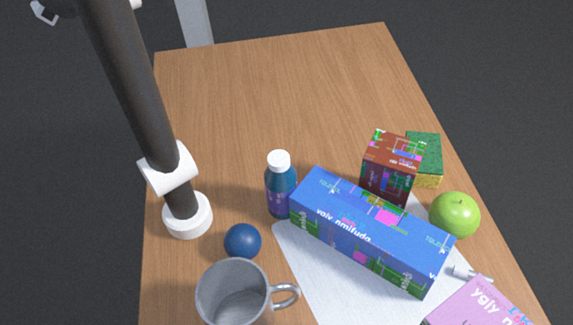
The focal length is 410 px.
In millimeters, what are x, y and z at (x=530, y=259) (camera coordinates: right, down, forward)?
(891, 355, 1517)

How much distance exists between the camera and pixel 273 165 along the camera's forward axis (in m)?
0.550

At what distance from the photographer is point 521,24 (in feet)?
7.934

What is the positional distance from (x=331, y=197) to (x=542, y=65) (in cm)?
213.3

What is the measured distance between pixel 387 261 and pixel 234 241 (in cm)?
20.3

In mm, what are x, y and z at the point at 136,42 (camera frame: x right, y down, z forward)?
(-131, -105, 362)

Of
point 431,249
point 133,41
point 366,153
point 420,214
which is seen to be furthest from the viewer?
point 420,214

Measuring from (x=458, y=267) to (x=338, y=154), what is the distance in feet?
0.859

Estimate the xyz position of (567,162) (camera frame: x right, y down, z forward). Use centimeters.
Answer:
(120.6, 0.0, 178.4)

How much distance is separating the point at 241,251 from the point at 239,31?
7.020ft

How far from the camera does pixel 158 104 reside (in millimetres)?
430

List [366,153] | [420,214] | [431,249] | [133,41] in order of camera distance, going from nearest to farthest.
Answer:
[133,41], [431,249], [366,153], [420,214]

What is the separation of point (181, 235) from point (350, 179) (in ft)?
0.922

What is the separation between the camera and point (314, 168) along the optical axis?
2.000ft

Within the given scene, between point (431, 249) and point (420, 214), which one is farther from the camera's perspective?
point (420, 214)

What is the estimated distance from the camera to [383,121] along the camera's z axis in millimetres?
759

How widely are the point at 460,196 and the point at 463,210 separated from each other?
23 millimetres

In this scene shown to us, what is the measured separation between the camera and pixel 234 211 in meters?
0.652

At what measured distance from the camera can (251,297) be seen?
56.1 centimetres

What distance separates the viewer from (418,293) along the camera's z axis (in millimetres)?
543

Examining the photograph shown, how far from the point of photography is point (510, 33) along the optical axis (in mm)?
2364

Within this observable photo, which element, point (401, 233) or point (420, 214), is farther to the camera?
point (420, 214)
